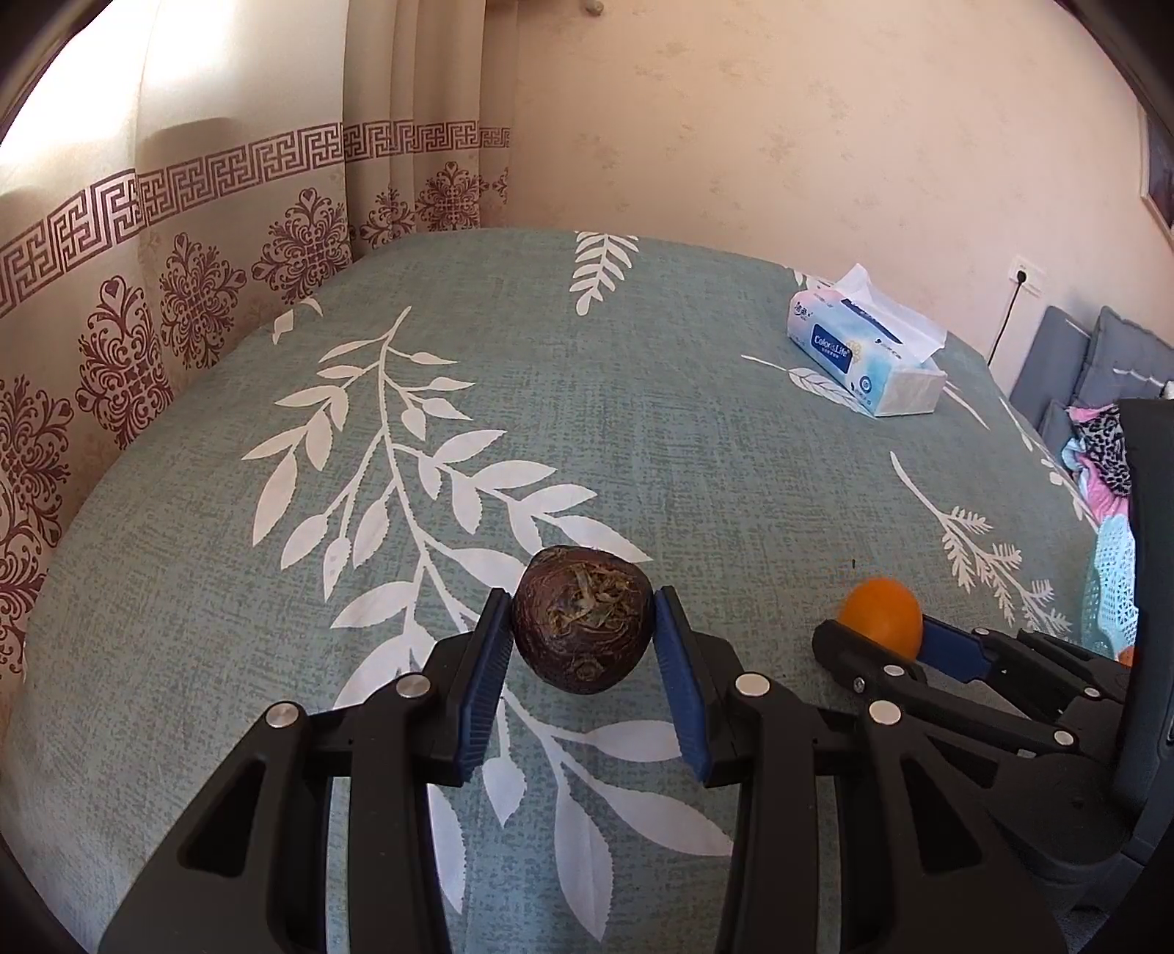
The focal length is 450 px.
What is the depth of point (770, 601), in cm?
17.2
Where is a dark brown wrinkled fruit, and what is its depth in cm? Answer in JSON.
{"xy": [585, 614], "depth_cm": 10.6}
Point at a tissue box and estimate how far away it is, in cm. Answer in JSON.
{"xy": [850, 343], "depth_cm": 28.3}
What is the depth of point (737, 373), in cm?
29.2
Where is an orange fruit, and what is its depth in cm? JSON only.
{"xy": [882, 610], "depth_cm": 13.1}
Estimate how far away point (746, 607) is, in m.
0.170
